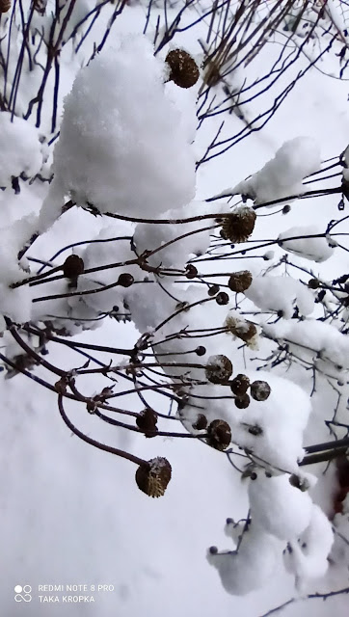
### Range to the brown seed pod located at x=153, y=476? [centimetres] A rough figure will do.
About 34 centimetres.

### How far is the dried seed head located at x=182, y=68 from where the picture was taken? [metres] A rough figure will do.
Approximately 0.30 metres.

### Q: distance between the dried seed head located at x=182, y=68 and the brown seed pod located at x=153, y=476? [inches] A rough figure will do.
About 8 inches, straight-line.

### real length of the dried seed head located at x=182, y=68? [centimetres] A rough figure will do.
About 2 centimetres, I think.

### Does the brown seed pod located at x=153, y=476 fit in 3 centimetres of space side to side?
yes

